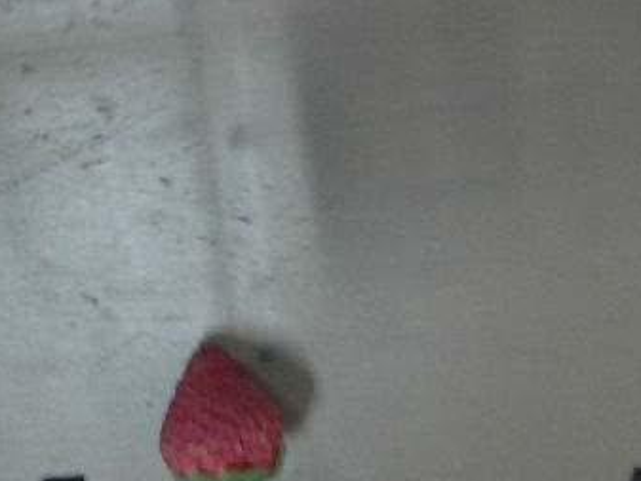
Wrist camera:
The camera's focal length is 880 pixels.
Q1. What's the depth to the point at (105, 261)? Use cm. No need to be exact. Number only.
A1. 22

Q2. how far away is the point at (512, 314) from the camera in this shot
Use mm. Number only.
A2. 220

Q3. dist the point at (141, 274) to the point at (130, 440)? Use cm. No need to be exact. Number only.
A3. 5

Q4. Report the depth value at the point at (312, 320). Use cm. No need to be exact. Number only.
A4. 22

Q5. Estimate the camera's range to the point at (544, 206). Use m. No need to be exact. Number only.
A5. 0.21

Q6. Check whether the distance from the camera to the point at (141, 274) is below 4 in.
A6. no

